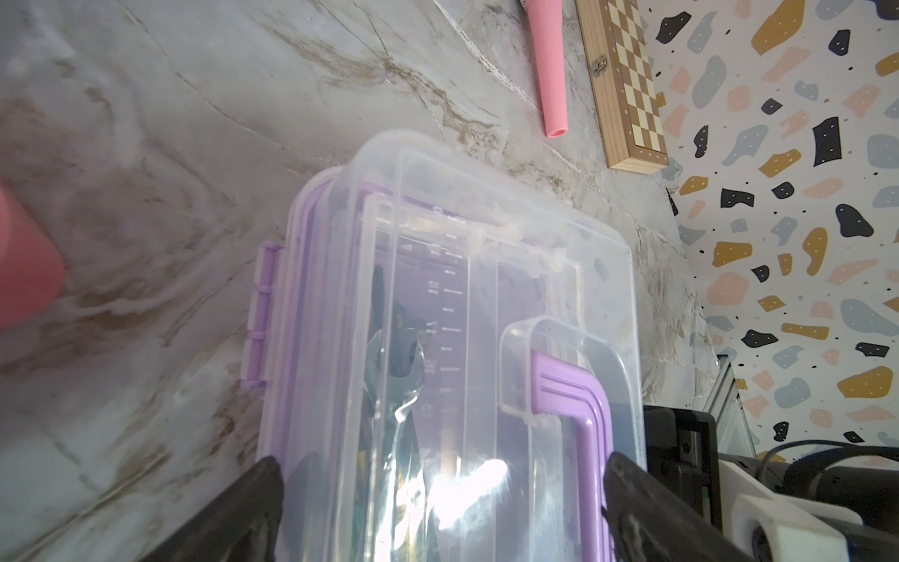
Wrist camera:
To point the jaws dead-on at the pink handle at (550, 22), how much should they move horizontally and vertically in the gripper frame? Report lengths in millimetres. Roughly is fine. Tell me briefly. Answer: Go 108mm to the right and 173mm up.
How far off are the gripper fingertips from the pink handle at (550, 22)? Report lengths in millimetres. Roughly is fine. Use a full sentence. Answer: Distance from the claw tips to the pink handle at (550, 22) is estimated at 394mm.
